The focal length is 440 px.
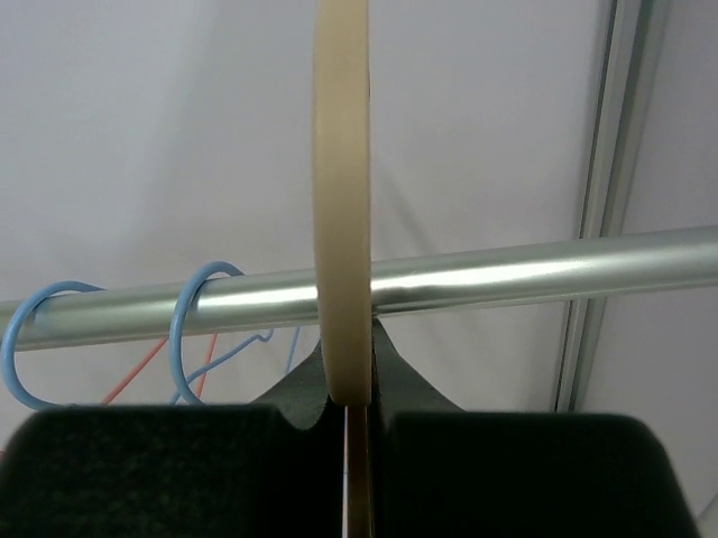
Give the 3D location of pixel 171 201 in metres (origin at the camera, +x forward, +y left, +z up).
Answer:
(0.367, 0.162, 0.060)

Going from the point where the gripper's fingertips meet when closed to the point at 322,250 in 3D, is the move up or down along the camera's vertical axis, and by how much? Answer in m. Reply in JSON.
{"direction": "up", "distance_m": 0.020}

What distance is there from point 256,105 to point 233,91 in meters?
0.018

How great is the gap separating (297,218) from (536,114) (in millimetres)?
214

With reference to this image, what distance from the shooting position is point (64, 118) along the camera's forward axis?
1.042ft

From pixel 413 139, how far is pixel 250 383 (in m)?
0.346

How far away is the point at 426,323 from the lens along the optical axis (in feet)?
1.628

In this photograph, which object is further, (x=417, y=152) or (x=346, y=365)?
(x=417, y=152)

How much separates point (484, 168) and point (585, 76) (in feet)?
0.324

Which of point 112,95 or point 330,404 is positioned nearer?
point 330,404

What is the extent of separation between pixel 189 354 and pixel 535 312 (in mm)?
395

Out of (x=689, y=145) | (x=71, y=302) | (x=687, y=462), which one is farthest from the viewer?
(x=687, y=462)

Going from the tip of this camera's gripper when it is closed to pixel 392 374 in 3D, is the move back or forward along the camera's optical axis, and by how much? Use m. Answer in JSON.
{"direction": "back", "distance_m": 0.056}

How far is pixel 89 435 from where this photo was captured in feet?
0.109

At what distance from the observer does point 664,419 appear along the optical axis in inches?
16.00

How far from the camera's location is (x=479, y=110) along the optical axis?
13.37 inches

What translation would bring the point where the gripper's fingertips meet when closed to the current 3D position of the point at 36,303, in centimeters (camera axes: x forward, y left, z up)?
(1.5, 12.3, 0.5)

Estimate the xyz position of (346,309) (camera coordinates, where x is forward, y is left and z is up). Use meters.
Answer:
(0.068, 0.003, -0.006)

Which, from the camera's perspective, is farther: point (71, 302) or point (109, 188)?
point (109, 188)

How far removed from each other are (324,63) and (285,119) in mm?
291

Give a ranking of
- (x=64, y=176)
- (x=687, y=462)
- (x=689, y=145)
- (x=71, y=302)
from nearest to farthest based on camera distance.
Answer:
1. (x=71, y=302)
2. (x=689, y=145)
3. (x=64, y=176)
4. (x=687, y=462)

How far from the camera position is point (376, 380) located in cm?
9.0

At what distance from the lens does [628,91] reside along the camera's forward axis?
0.315 meters

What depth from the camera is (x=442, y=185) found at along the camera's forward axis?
379 millimetres

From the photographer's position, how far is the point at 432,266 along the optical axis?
153 mm

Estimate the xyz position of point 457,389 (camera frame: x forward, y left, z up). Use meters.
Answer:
(0.583, -0.124, -0.156)

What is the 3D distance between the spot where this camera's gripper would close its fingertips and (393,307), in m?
0.013
